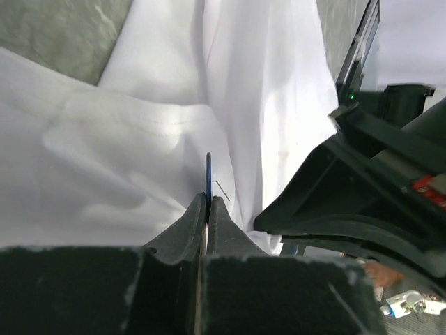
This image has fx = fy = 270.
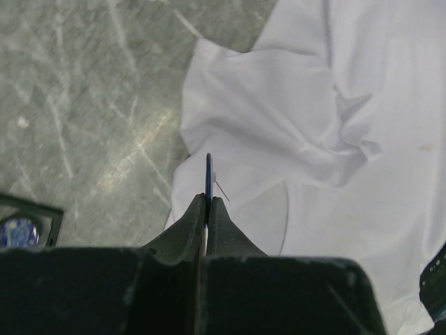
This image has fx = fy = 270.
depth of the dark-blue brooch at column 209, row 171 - 145 mm
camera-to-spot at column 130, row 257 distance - 34 mm
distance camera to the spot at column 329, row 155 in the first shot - 169 mm
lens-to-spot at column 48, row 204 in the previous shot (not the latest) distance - 139 mm
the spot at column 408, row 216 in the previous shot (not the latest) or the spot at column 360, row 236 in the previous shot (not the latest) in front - the spot at column 408, row 216 in the previous shot (not the latest)
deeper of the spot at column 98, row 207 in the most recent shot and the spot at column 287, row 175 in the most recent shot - the spot at column 98, row 207 in the most recent shot
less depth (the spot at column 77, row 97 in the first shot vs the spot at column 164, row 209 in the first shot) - the spot at column 77, row 97 in the first shot
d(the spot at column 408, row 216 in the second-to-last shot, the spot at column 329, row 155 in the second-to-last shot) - 65 mm
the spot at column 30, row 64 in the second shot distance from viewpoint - 254 mm
